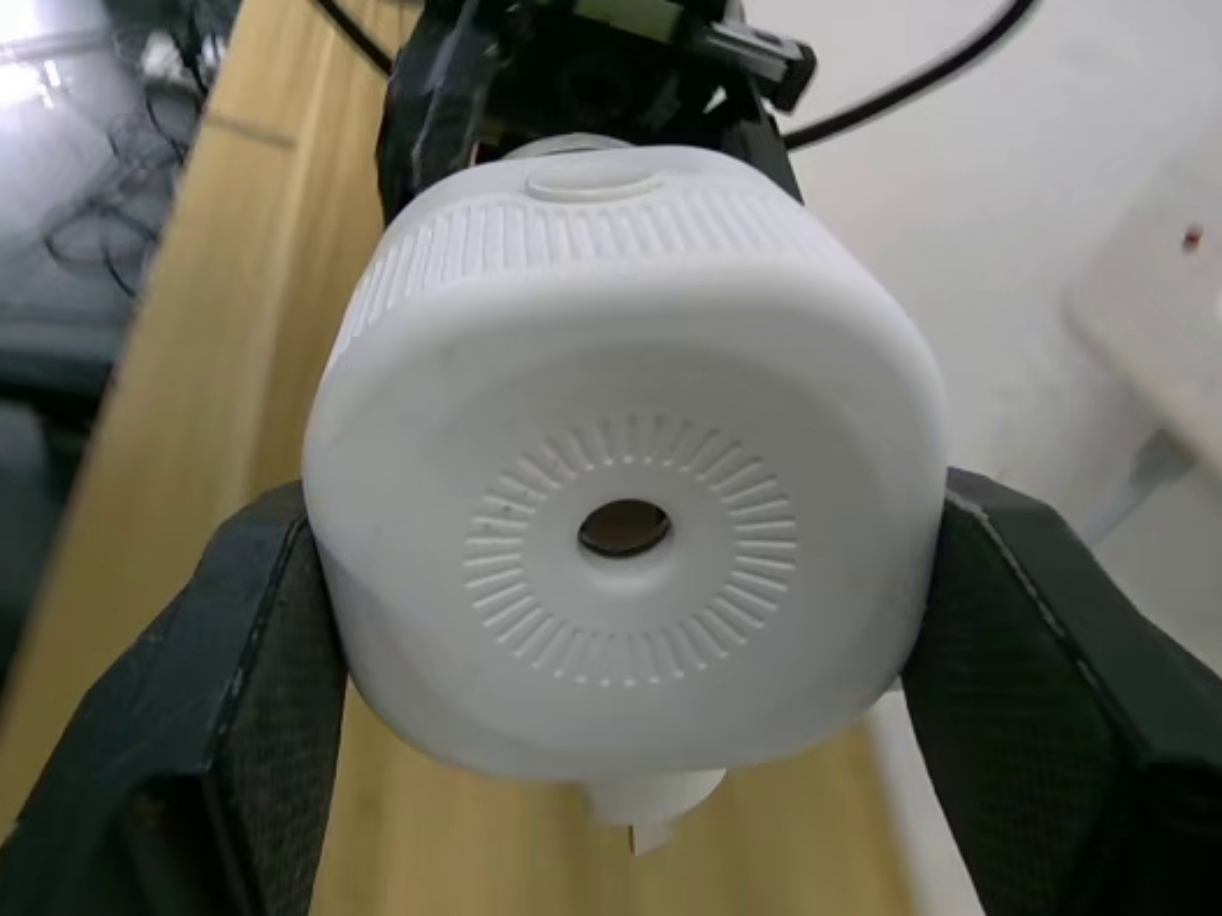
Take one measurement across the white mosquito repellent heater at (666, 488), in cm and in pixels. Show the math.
Physical size ≈ 5.9 cm
Endpoints: (330, 366), (927, 583)
Size in pixels = √((927 - 330)² + (583 - 366)²) = 635 px
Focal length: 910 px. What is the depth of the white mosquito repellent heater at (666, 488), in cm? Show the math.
Depth = focal length · physical size / size in pixels = 910 · 5.9 / 635 = 8.5 cm
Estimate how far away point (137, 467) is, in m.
0.320
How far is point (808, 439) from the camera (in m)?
0.079
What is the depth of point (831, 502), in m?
0.082
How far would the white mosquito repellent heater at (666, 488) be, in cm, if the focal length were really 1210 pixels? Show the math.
Depth = focal length · physical size / size in pixels = 1210 · 5.9 / 635 = 11.2 cm
